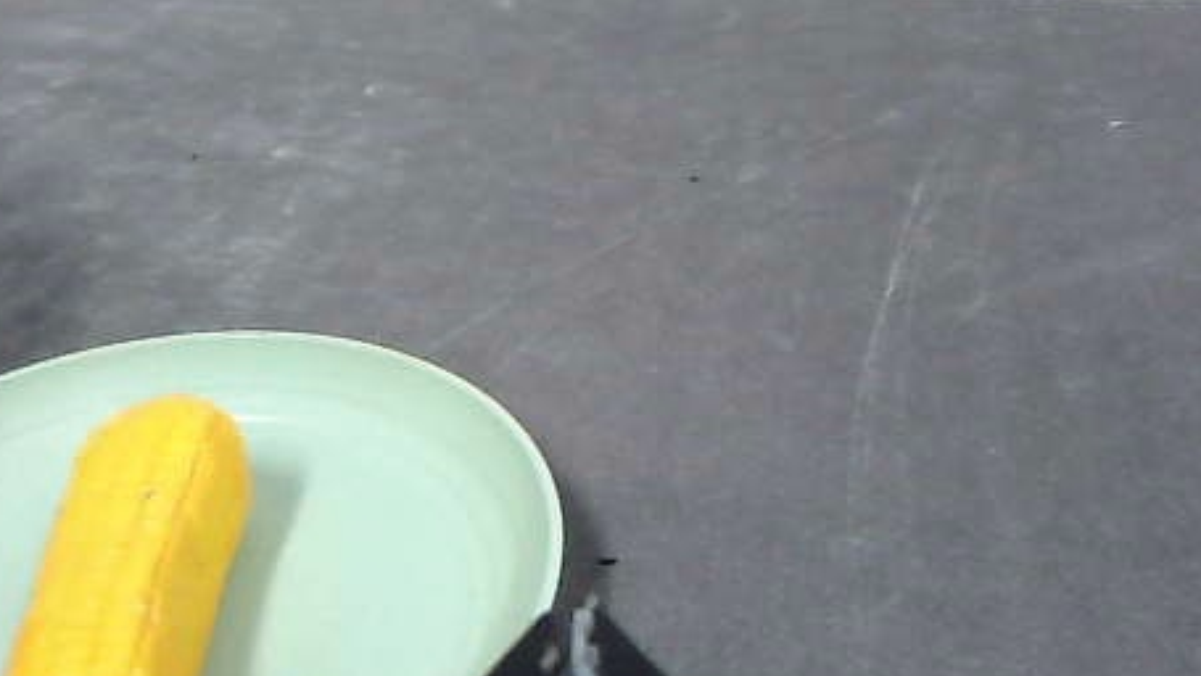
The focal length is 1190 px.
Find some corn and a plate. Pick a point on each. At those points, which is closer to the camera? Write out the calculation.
Corn: pixel (109, 658), depth: about 24.0 cm
Plate: pixel (402, 547), depth: about 31.4 cm
Compare the depths: 24.0 < 31.4
Closer: corn
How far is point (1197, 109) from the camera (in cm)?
55.8
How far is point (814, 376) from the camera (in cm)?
38.5
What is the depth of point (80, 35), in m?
0.688
